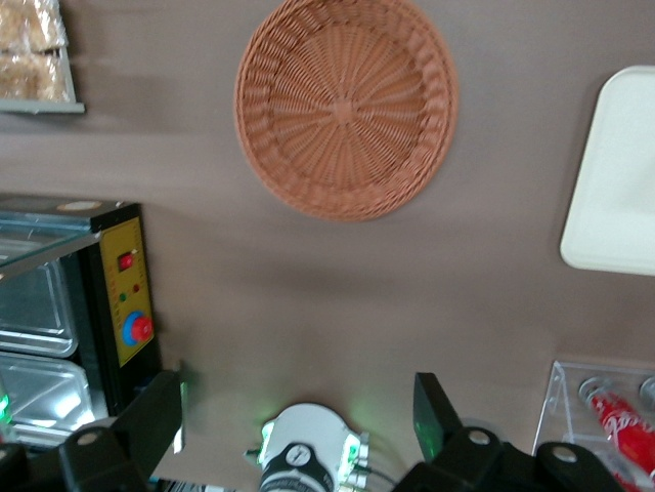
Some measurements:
Quick check: how far is the surface at (362, 118) from the surface at (218, 251), in mm? A rough figure will do.
=> 321
depth of the surface at (218, 251)
Measure in mm. A rough figure will do.
=> 673
What is the distance between the surface at (280, 467) and the surface at (617, 392), measured point to point, in mm? A rough figure will do.
=> 536
Depth to the surface at (617, 392), please. Measure in mm. A rough figure will do.
=> 615
Which object, the surface at (164, 179) or the surface at (362, 118), has more distance to the camera?
=> surface at (164, 179)
Tell me the distance between the camera and the surface at (339, 310). Measure in mm. A rough figure will do.
=> 669
what is distance of the surface at (280, 467) to the camera
Measure in mm. A rough figure will do.
=> 610
The surface at (107, 162) — depth, in mm? A rough figure will do.
=> 655
